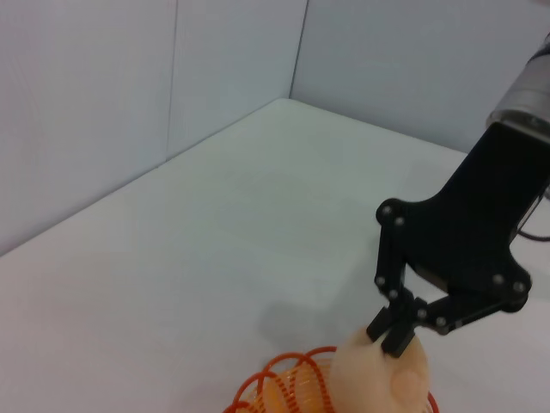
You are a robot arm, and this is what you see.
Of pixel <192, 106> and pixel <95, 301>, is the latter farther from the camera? No.
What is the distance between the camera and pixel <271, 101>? Looks like 0.891 m.
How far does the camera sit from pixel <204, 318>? The depth is 0.431 m.
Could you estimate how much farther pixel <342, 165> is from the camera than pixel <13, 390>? by 0.385 m
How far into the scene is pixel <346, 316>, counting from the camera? 0.466 m from the camera.
